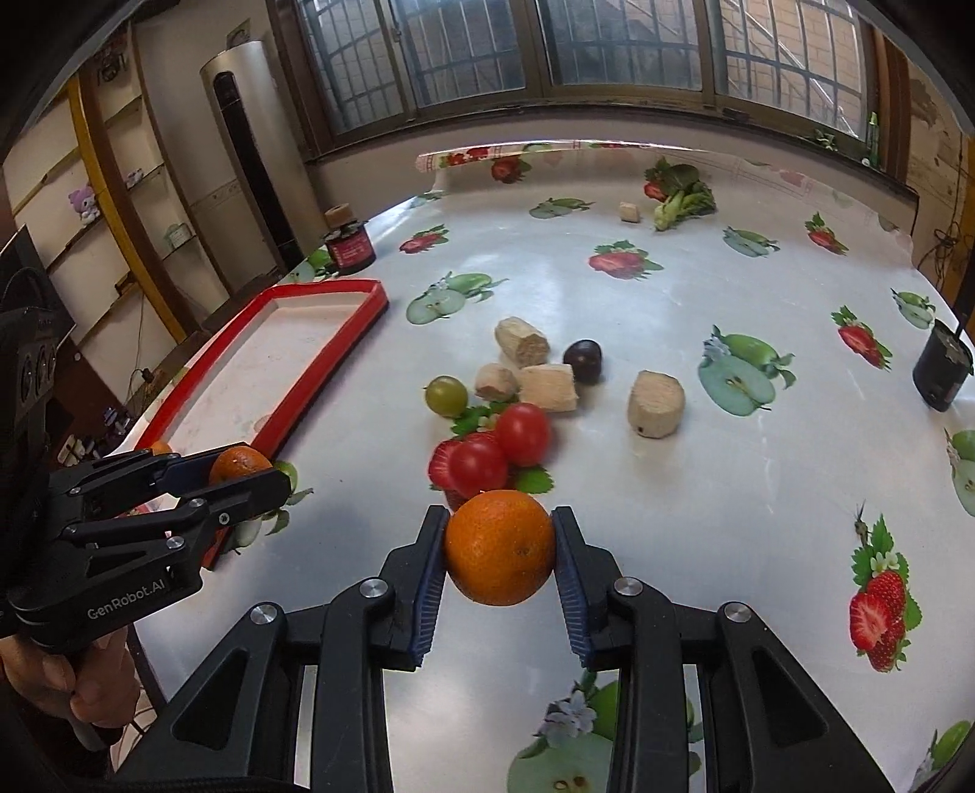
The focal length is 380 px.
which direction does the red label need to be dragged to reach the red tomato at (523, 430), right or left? right
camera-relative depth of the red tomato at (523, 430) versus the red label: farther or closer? closer
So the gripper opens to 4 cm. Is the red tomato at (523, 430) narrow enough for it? Yes.
